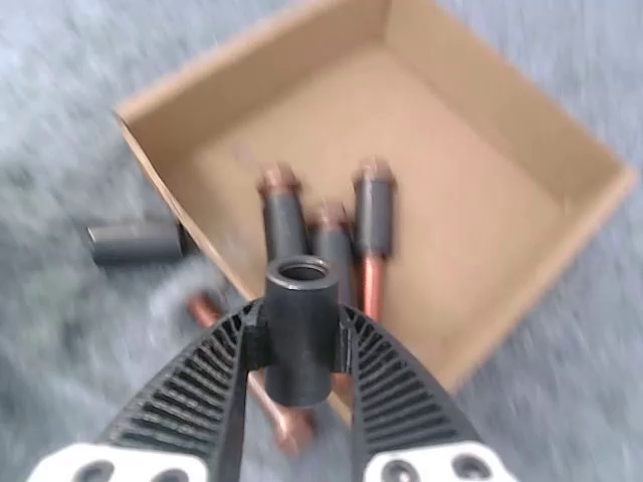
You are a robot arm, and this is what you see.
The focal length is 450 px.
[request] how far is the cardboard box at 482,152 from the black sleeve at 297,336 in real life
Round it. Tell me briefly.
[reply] Close to 7 in.
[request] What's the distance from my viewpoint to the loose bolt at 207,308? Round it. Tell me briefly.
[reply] 7 in or so.
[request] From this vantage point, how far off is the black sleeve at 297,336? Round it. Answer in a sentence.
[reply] It's about 4 in away.
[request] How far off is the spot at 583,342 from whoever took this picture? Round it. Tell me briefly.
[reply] Depth: 8 in.
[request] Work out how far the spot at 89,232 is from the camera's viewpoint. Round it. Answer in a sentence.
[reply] It's roughly 8 in from the lens.
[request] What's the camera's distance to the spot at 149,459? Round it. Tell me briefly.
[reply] About 3 in from the camera.
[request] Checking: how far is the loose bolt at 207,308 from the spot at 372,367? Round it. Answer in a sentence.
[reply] It comes to 4 in.
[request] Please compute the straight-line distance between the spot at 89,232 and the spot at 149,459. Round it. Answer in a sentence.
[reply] I'd say 6 in.
